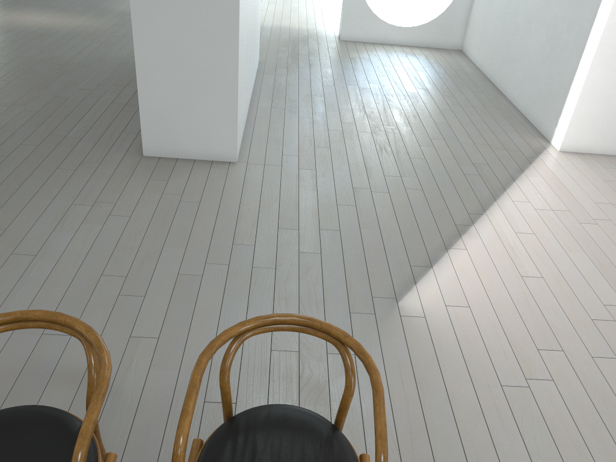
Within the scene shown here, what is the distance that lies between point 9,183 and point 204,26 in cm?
165

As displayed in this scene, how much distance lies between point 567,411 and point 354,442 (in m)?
0.97

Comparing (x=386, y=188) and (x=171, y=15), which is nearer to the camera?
(x=171, y=15)

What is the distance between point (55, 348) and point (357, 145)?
9.44 feet

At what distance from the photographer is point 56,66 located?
18.2ft

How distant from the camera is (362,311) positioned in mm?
2750

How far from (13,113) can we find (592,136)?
499 centimetres

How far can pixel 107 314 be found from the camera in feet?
8.46

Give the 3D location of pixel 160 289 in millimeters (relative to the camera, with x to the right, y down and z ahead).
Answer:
(-762, 387, 2764)

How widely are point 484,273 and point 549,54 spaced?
2.97 m

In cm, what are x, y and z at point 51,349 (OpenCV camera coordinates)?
(-114, 60, 237)

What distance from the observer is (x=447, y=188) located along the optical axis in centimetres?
399

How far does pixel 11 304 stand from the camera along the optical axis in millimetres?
2583

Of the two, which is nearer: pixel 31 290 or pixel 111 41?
pixel 31 290

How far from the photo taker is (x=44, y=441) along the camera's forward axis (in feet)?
4.81

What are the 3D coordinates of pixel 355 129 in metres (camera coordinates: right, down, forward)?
(0.43, -0.78, 4.81)

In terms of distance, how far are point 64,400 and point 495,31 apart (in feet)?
20.1

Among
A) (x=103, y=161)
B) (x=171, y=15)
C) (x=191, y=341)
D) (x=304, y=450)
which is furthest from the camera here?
(x=103, y=161)

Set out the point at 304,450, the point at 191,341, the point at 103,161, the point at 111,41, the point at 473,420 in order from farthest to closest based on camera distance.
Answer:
the point at 111,41, the point at 103,161, the point at 191,341, the point at 473,420, the point at 304,450

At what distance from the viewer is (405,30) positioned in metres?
7.46

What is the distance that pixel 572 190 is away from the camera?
163 inches

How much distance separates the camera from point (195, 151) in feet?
13.1

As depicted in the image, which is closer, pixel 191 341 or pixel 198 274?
pixel 191 341
